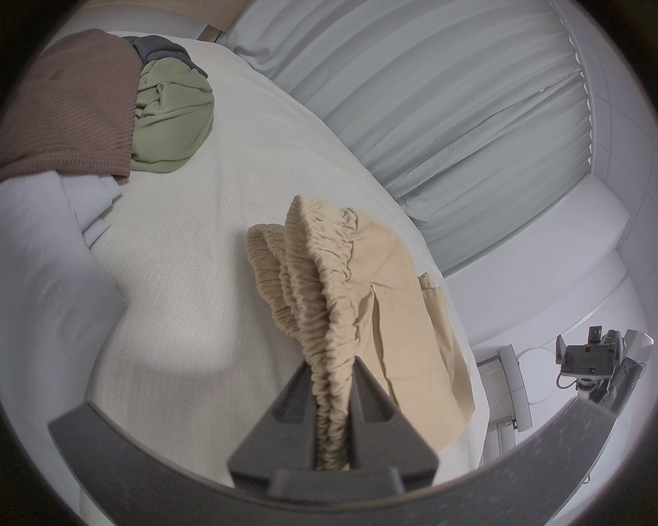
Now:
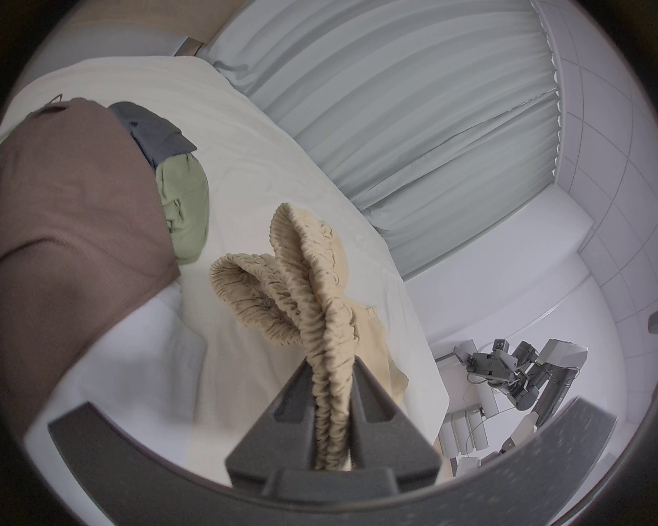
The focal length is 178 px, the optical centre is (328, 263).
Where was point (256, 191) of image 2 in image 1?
[279, 135]
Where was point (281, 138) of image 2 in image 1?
[308, 115]
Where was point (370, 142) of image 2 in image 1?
[403, 123]
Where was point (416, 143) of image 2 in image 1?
[451, 124]
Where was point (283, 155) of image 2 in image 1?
[311, 126]
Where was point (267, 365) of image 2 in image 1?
[268, 372]
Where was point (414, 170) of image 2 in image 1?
[451, 153]
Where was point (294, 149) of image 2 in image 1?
[322, 127]
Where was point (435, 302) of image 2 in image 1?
[474, 302]
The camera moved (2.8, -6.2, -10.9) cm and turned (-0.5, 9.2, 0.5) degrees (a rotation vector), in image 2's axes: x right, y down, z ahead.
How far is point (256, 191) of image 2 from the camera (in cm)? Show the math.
In image 1: (279, 135)
Lens distortion: too large to triangulate
Depth ≈ 34.1 cm
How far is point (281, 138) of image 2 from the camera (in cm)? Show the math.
In image 1: (308, 115)
Lens distortion: too large to triangulate
Depth ≈ 71.5 cm
